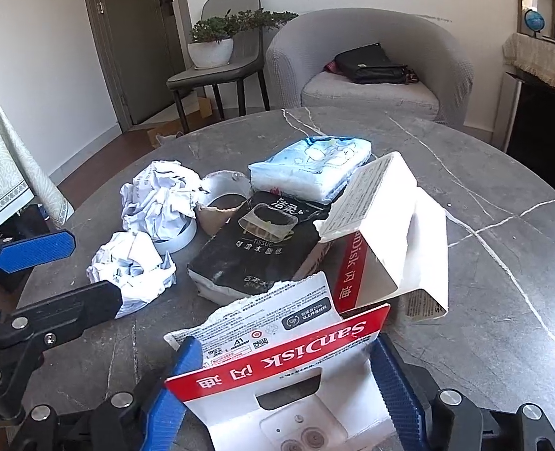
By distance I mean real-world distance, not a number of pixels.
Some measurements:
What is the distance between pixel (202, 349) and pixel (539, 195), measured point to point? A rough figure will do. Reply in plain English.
Close to 30 centimetres.
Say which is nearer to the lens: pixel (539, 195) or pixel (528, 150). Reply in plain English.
Closer: pixel (539, 195)
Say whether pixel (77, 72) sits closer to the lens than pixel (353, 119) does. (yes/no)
no
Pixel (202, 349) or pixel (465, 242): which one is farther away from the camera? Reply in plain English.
Pixel (465, 242) is deeper.
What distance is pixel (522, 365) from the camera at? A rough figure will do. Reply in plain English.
10 centimetres, roughly.
